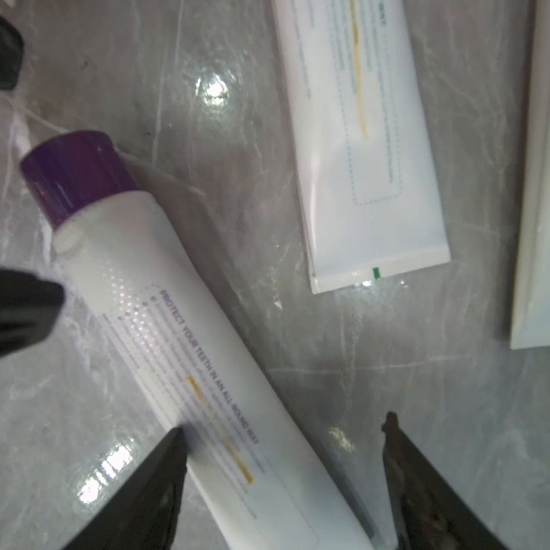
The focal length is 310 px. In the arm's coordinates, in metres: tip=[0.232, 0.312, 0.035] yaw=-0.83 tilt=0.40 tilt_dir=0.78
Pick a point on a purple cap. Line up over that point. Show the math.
Purple cap: at (80, 177)
Going straight down, the gripper lands at: (288, 427)
Gap right in the picture: about -0.062 m
Gap up in the picture: about 0.076 m
Picture right, in the arm's axes = (cos(yaw), sin(yaw)) = (cos(-0.83), sin(-0.83)) = (0.675, -0.738)
Picture up, in the arm's axes = (-sin(yaw), cos(yaw)) = (0.738, 0.675)
Move = gap right * picture right + gap up * picture up = -0.062 * (0.675, -0.738) + 0.076 * (0.738, 0.675) = (0.014, 0.097) m
Goal = tip + move = (0.232, 0.312) + (0.014, 0.097) = (0.246, 0.409) m
Length of the move = sqrt(0.014^2 + 0.097^2) = 0.098 m
Lined up before moving (within 0.02 m)? 0.098 >= 0.02, so no
